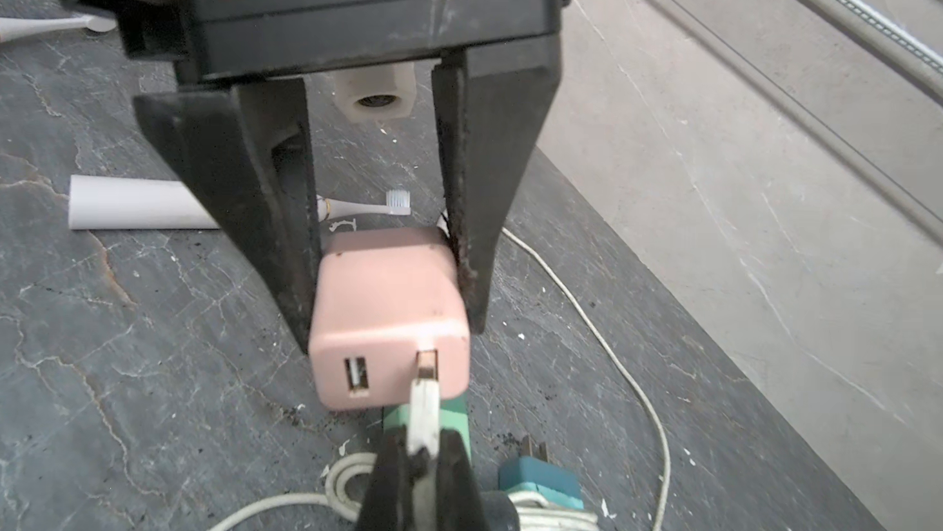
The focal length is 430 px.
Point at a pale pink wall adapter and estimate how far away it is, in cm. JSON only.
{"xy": [390, 310], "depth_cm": 11.0}
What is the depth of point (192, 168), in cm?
9.0
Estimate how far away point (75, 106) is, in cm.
25.5
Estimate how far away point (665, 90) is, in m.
0.523
